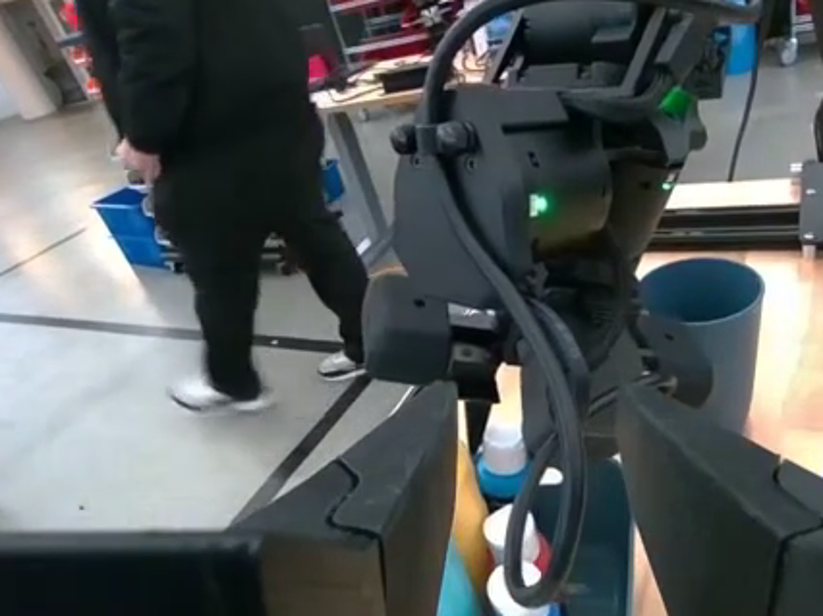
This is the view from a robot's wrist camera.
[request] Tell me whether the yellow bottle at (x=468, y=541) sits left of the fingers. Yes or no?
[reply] yes
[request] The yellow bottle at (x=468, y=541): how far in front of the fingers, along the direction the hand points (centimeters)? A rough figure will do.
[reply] About 17 cm along the axis.
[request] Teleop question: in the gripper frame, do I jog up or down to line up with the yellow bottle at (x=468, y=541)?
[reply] You'd move down.
